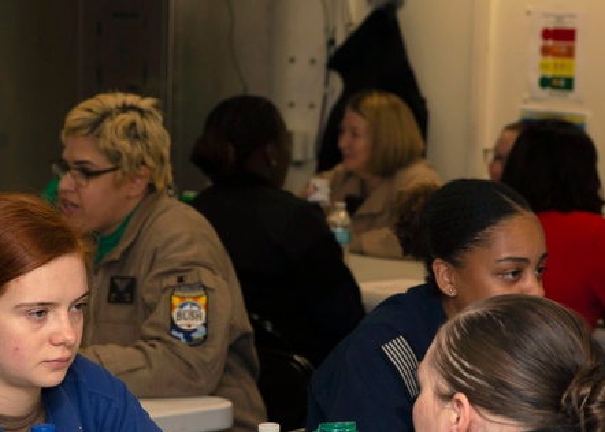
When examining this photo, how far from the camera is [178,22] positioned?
707cm

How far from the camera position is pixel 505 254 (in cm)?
308

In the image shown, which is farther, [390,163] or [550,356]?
[390,163]

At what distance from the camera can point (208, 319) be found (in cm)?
373

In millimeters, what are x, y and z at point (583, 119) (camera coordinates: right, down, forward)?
(1195, -411, 6738)

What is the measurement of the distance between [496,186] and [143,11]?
419cm

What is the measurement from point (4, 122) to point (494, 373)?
6.09 m

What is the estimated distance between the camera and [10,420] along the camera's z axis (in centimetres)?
247

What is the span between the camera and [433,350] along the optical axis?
1.94 meters

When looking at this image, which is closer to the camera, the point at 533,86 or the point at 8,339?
the point at 8,339

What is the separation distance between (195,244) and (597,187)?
1.30 m

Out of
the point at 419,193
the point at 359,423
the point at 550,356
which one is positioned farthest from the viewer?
the point at 419,193

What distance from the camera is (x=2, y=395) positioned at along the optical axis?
2.45 m

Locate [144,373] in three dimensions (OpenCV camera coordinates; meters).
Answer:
(-0.36, 0.36, 3.62)

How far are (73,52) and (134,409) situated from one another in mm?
4933

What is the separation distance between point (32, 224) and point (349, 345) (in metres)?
0.77

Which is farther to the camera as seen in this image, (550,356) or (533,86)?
(533,86)

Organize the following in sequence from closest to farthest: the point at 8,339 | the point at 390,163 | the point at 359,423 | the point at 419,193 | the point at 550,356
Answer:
1. the point at 550,356
2. the point at 8,339
3. the point at 359,423
4. the point at 419,193
5. the point at 390,163

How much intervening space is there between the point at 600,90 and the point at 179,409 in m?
3.57

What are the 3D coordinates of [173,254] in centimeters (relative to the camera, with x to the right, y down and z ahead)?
(-31, 9, 380)

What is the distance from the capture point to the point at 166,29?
7045mm

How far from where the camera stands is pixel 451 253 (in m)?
3.11

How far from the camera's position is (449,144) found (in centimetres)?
725
